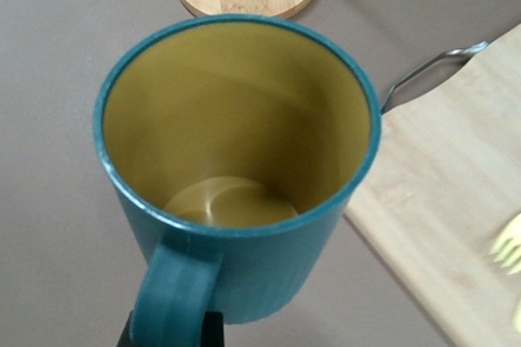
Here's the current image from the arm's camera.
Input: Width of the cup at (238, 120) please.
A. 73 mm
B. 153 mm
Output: A.
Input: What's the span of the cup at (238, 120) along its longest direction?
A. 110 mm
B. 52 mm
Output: A.
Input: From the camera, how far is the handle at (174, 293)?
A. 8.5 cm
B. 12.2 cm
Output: B.
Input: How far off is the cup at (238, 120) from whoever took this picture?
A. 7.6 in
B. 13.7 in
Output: A.
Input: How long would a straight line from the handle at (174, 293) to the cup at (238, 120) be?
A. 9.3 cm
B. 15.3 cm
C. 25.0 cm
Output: A.
